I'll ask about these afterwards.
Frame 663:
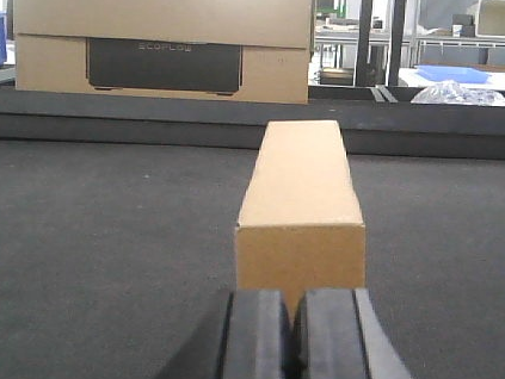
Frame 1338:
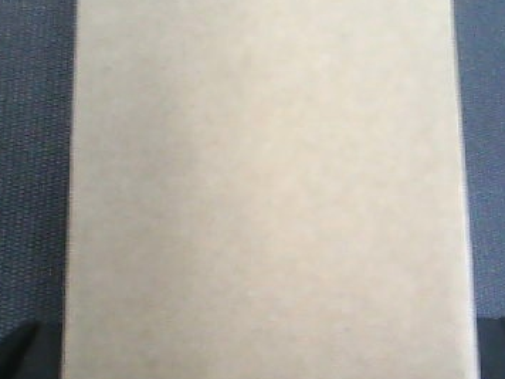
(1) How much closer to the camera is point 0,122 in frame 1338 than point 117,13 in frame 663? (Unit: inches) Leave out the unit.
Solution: 26.9
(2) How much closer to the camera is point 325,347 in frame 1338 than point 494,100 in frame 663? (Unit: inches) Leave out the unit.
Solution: 62.8
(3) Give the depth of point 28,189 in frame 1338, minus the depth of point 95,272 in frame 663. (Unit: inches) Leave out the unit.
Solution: -10.8
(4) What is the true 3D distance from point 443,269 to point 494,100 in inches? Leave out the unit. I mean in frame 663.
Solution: 50.5
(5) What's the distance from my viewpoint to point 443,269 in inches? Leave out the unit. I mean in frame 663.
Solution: 21.9
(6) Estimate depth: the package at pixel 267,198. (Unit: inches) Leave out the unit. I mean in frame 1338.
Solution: 3.6
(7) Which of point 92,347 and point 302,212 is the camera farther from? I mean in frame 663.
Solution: point 92,347
